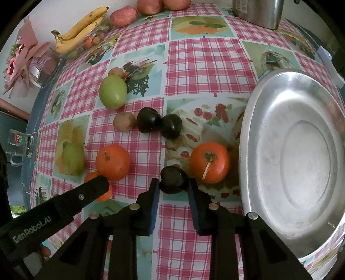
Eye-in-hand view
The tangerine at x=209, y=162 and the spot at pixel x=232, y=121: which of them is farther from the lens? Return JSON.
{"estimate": "spot at pixel x=232, y=121"}

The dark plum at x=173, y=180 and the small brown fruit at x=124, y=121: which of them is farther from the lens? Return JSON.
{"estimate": "small brown fruit"}

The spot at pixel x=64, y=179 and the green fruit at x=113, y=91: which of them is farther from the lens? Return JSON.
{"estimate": "spot at pixel x=64, y=179"}

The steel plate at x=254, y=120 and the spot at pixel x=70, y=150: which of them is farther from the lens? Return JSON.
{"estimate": "spot at pixel x=70, y=150"}

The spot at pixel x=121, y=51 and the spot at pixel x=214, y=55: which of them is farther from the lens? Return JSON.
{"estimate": "spot at pixel x=121, y=51"}

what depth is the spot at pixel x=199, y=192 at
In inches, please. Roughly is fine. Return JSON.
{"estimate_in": 4}

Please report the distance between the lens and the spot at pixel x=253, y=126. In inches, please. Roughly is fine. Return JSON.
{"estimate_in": 4}

